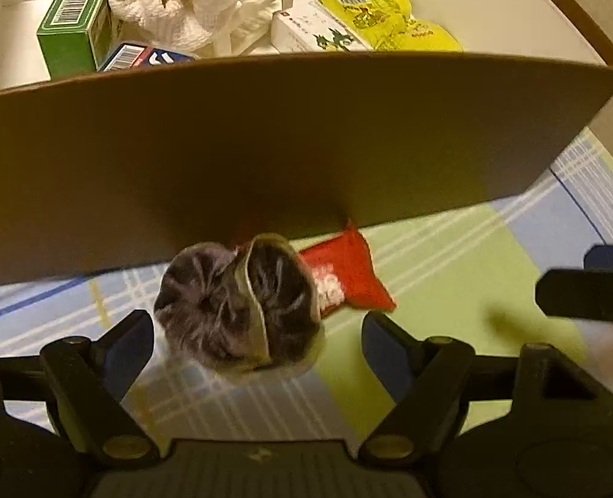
Prompt: How much distance lies between the small white carton @ (316, 29) and the tabletop @ (451, 262), point to point in inches?
Response: 6.5 inches.

Prompt: Roughly how much farther back than the green carton @ (81, 8) is the small white carton @ (316, 29) in inches?
Response: 2.8 inches.

Prompt: Now determine: the brown box @ (174, 164) or the white plastic clip @ (256, 14), which is farther from the camera?
Response: The white plastic clip.

Prompt: How far away does the point at (158, 145) sit from the point where this was shot in inches?
Response: 5.0 inches.

Prompt: Does the gap between the lens and the tabletop @ (451, 262) exceed 19 inches? Return a boolean.
Response: False

Prompt: Find out if the dark crumpled pouch @ (238, 306) is farther than 10 inches from the camera
Return a boolean.
Response: False

Prompt: Estimate how far from the lens the point at (80, 257) is. [inches]
Response: 6.9 inches.

Prompt: Who's closer to the camera, the red packet @ (345, 280) or the point at (387, 81)?
Response: The point at (387, 81).

